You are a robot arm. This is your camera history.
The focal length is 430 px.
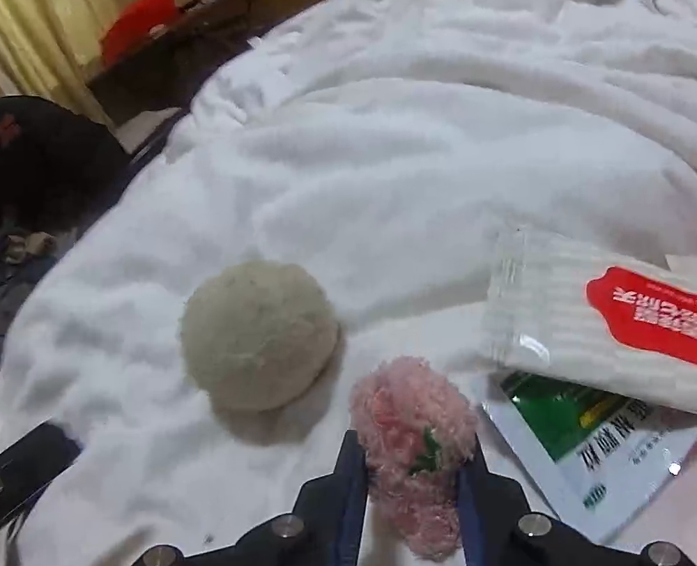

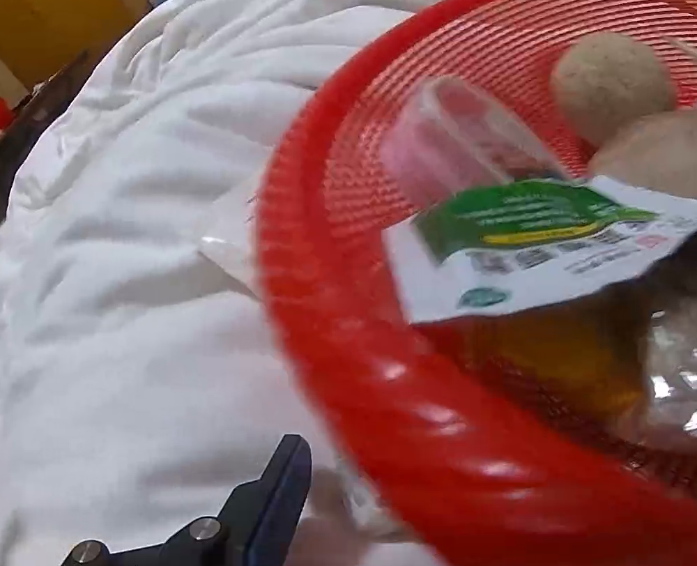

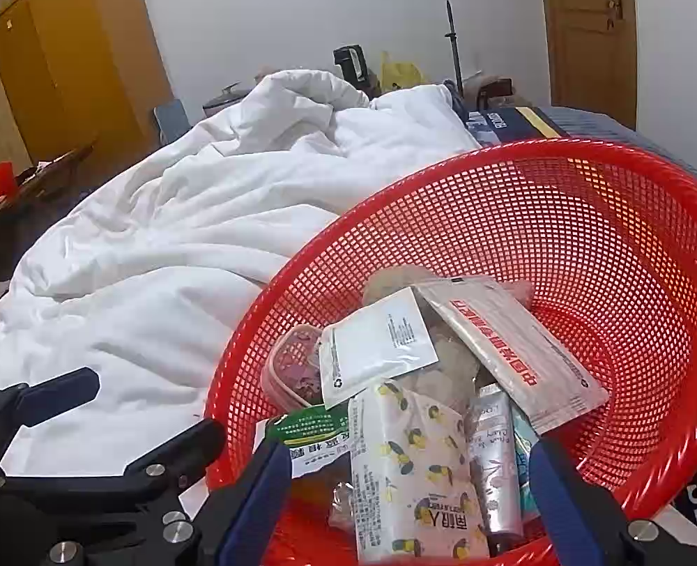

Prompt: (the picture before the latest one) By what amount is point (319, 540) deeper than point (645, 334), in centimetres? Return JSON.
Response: {"value_cm": 2.9}

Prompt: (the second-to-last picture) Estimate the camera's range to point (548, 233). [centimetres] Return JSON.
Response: {"value_cm": 8.9}

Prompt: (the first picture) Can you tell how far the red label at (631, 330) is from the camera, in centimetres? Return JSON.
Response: {"value_cm": 12.3}

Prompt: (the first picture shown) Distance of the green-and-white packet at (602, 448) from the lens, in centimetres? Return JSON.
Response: {"value_cm": 11.0}

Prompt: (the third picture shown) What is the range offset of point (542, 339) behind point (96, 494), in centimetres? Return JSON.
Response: {"value_cm": 14.5}

